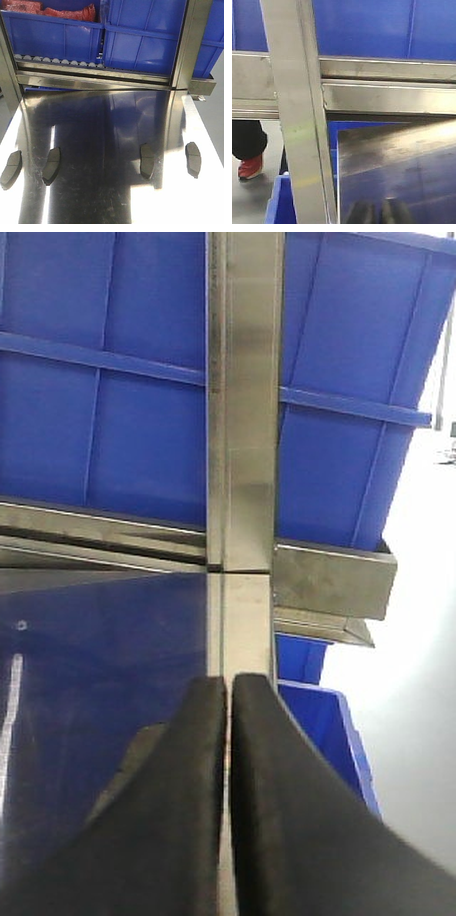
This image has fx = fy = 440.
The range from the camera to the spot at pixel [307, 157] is 643 mm.
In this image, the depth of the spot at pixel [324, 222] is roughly 666 mm.
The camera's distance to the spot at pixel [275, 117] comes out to 689 mm.
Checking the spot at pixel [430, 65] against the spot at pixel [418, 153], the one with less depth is the spot at pixel [418, 153].
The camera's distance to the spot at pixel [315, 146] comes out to 640 mm.
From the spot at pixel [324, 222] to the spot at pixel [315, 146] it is 122 mm.
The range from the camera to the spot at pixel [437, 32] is 741 mm.
